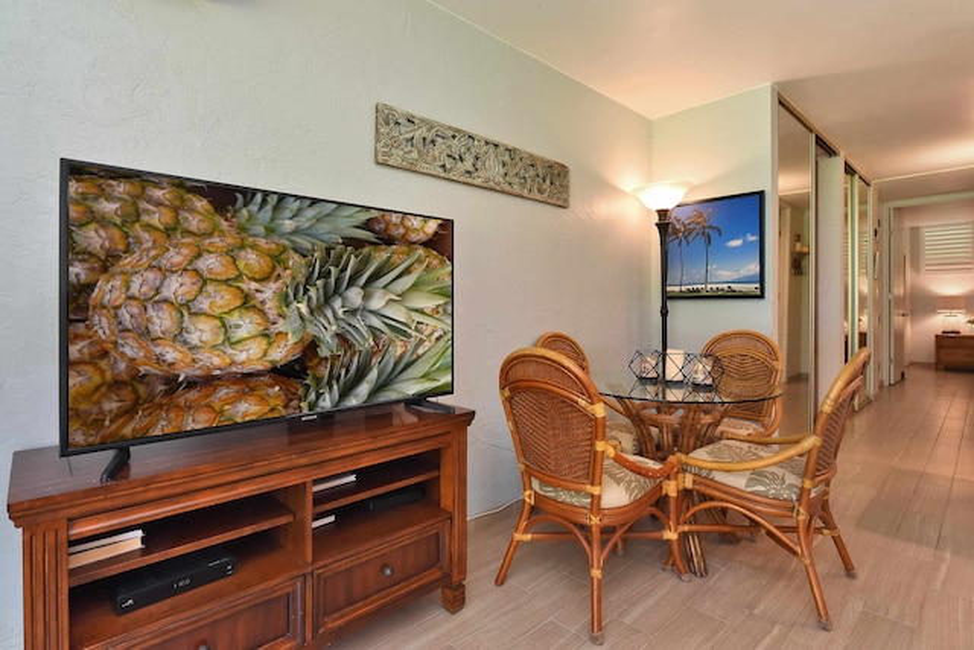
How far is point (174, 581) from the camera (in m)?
1.266
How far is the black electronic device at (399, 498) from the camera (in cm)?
180.4
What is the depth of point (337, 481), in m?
1.587
